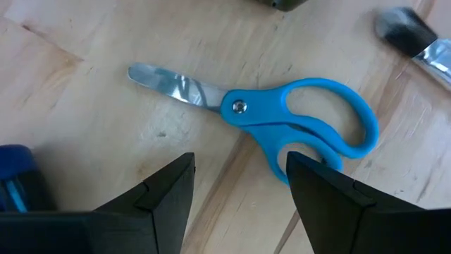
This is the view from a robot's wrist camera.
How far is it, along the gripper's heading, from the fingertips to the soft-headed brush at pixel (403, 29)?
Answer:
1.1 in.
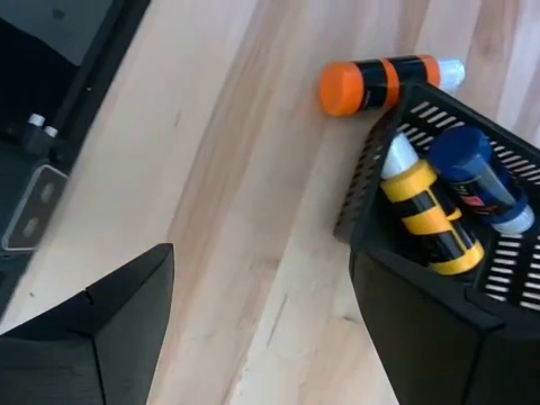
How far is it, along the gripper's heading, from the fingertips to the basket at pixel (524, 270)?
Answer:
5.0 in.
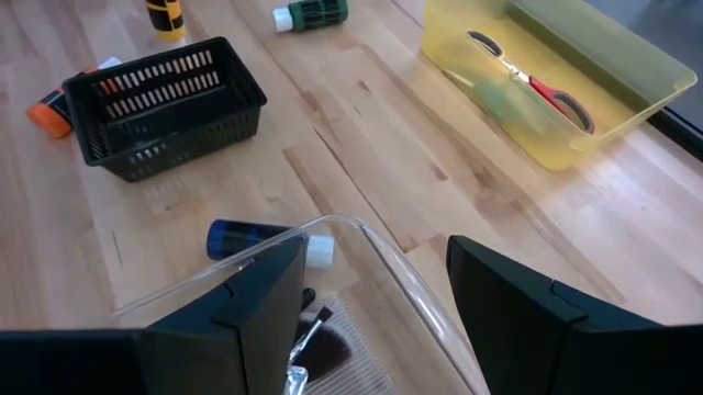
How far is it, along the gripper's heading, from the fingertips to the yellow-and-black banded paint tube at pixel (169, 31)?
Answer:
13.7 in.
